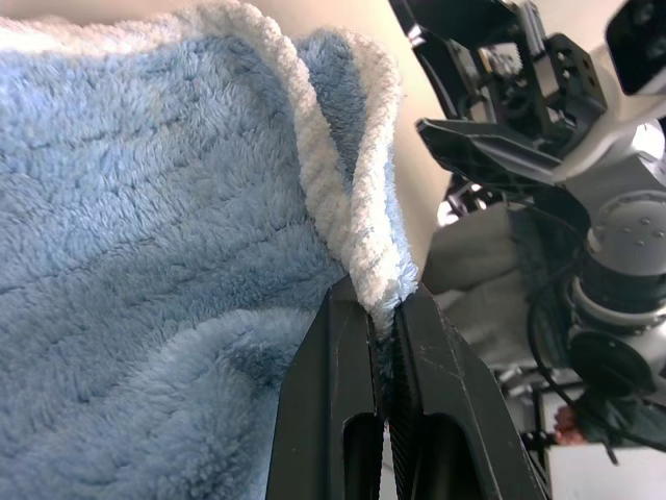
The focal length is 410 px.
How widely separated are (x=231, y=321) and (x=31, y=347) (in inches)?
1.50

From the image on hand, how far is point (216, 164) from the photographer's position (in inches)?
4.35

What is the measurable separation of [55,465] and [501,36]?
225 mm

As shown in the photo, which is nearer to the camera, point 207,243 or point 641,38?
point 207,243

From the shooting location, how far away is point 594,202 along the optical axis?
0.238 metres

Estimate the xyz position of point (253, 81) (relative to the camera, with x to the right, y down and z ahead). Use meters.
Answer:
(-0.023, -0.049, 0.117)

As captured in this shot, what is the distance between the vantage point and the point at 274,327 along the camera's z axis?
0.309 feet

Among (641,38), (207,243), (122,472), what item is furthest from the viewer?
(641,38)

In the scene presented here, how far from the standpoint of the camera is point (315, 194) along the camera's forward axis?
0.346 ft

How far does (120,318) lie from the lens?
88 mm

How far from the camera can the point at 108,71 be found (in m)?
0.104

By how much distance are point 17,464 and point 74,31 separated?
9.9 centimetres

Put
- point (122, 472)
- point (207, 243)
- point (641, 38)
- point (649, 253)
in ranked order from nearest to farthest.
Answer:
point (122, 472) < point (207, 243) < point (641, 38) < point (649, 253)

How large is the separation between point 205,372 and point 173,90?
0.075 metres

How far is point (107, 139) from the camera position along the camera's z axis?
98 millimetres

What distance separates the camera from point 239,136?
115mm

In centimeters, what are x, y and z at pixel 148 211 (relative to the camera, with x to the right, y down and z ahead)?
(-4.4, -1.0, 9.8)

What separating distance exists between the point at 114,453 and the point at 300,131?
81mm

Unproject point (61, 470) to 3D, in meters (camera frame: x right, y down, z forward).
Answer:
(-0.047, 0.038, 0.070)

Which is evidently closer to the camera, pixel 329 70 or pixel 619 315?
pixel 329 70

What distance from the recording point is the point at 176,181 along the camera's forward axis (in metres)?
0.104

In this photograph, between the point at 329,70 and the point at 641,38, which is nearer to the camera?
the point at 329,70
